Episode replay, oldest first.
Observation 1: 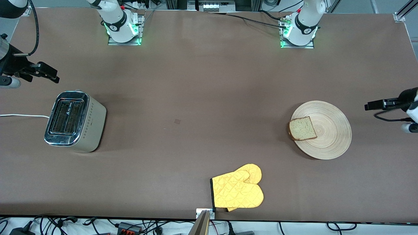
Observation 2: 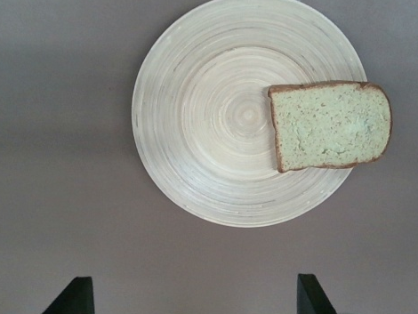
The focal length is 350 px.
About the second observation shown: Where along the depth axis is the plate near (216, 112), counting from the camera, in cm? 46.1 cm
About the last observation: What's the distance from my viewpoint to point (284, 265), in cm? 55.8 cm
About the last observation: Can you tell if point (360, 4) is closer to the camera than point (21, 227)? Yes
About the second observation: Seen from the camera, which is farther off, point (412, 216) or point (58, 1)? Point (412, 216)
